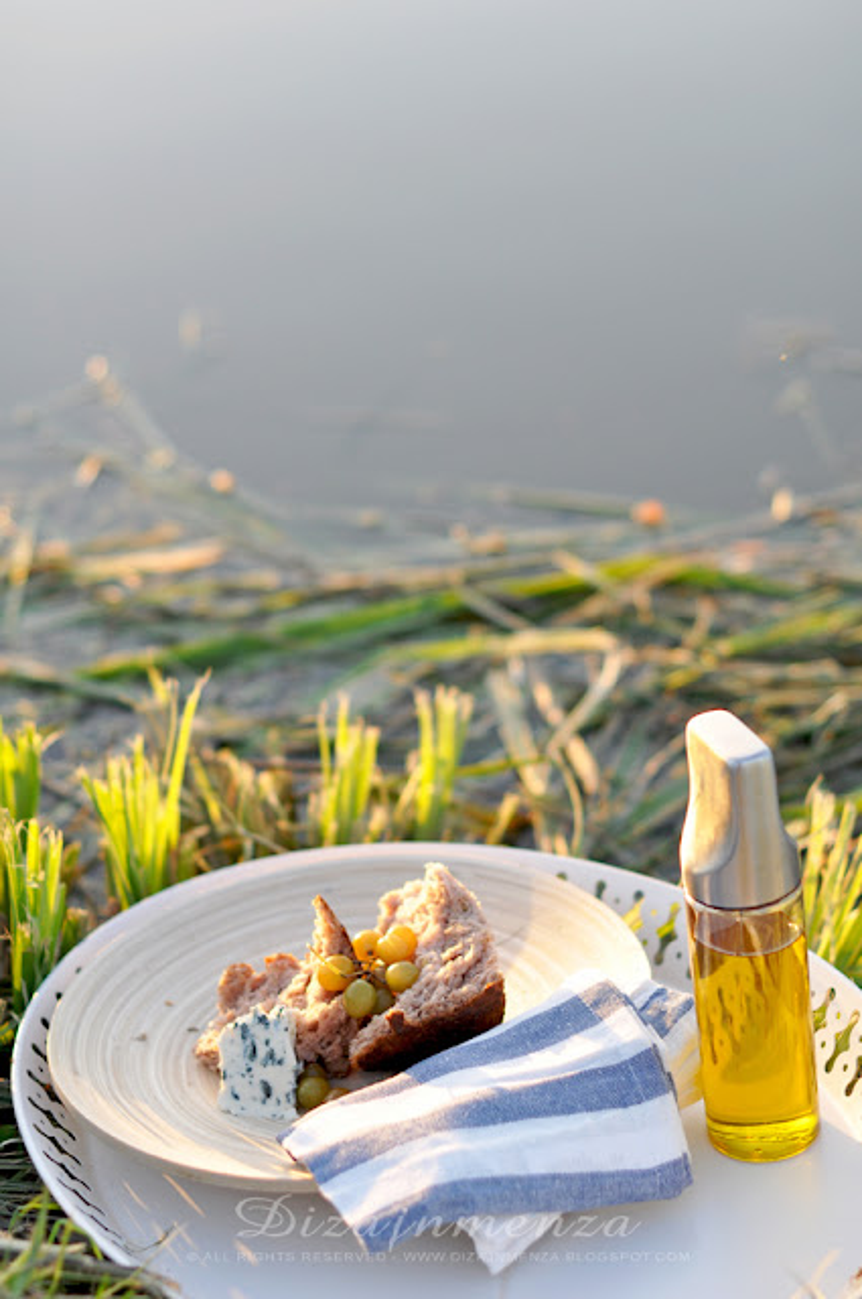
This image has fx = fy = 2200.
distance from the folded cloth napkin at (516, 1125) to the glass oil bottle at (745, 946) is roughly 0.118 meters
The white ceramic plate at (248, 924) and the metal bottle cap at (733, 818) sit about 0.308 meters from each other.
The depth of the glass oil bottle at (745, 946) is 0.893 meters.
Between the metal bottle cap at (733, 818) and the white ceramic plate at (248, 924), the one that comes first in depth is the metal bottle cap.
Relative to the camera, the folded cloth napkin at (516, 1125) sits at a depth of 0.897 meters.
